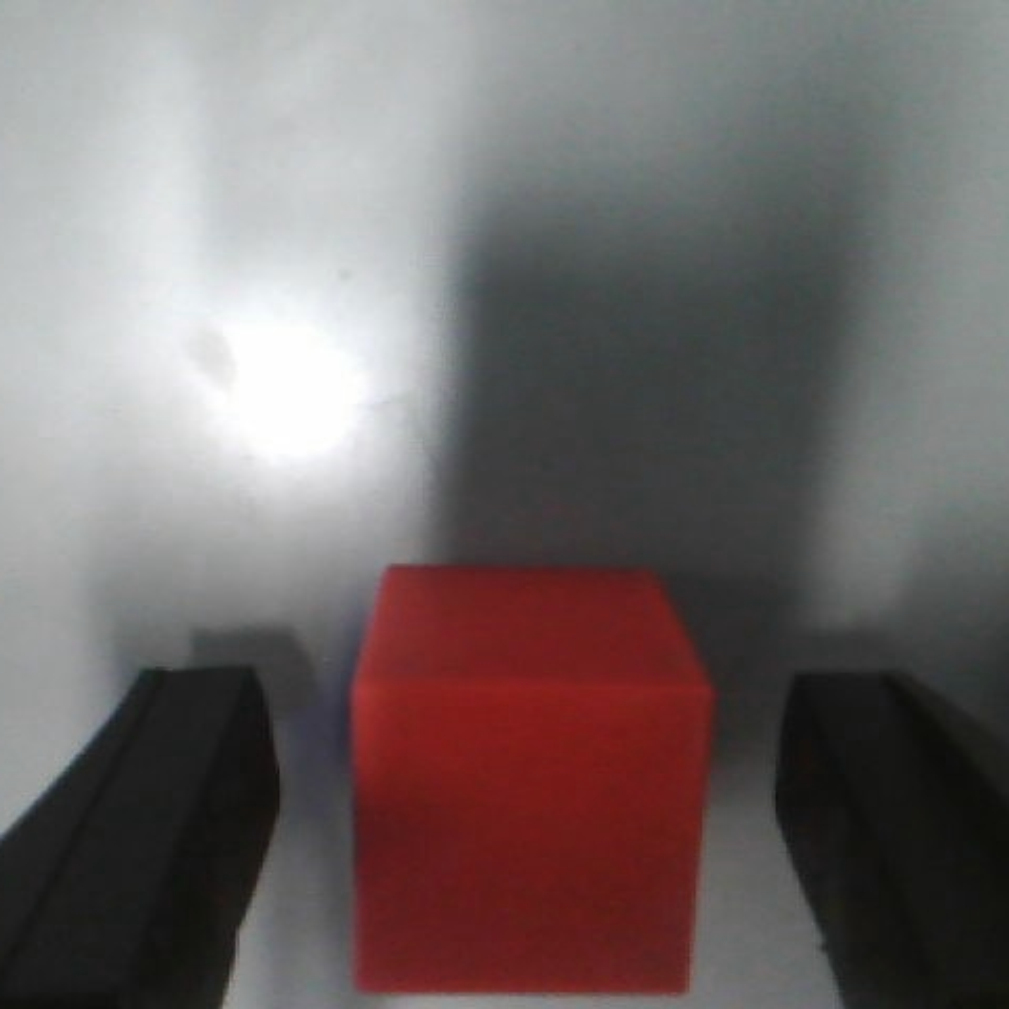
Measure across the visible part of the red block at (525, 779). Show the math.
True size ≈ 3.5 cm
Edge pixels: (356, 779), (705, 779)
Apparent size = 705 - 356 = 349 px
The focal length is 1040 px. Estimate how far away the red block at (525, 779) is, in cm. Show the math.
Distance = focal length × true size / apparent size = 1040 × 3.5 / 349 = 10.4 cm
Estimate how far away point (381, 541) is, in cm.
13.9
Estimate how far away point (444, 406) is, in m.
0.135
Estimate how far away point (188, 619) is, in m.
0.142
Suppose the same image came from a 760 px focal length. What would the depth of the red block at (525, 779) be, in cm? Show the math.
Distance = focal length × true size / apparent size = 760 × 3.5 / 349 = 7.6 cm
